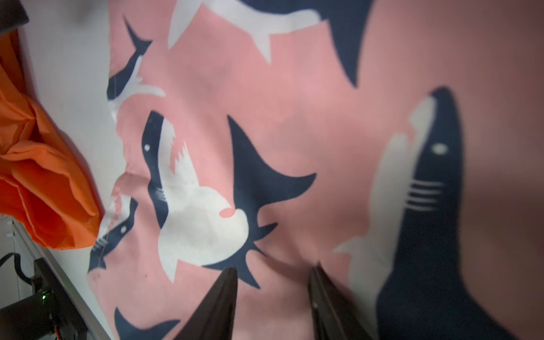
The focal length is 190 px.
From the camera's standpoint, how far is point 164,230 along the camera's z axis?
139 millimetres

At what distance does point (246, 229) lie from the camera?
0.358 ft

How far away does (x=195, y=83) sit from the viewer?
0.109 meters

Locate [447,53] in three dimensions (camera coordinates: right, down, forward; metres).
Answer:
(0.057, -0.035, 0.062)

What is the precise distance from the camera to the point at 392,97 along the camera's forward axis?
7.0 cm

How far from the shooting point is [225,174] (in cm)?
10.9

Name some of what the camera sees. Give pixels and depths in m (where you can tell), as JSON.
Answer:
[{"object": "orange shorts", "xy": [44, 176]}, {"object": "pink cloth", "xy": [293, 118], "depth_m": 0.086}]

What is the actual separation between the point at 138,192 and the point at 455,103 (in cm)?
19.3

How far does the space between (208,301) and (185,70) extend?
0.366 feet

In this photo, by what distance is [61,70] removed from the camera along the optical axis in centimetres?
21.2

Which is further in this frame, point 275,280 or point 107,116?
point 107,116

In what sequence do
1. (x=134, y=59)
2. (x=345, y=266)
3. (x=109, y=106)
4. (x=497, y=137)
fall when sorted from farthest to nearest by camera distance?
(x=109, y=106)
(x=134, y=59)
(x=345, y=266)
(x=497, y=137)

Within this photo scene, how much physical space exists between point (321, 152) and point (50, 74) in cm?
33.6

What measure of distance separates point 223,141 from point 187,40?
5.9 centimetres

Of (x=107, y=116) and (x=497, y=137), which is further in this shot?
(x=107, y=116)

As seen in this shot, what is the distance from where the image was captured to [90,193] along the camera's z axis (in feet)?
0.674

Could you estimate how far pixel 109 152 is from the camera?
0.586 ft

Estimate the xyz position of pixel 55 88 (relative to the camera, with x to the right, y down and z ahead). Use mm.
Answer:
(-256, -87, 224)
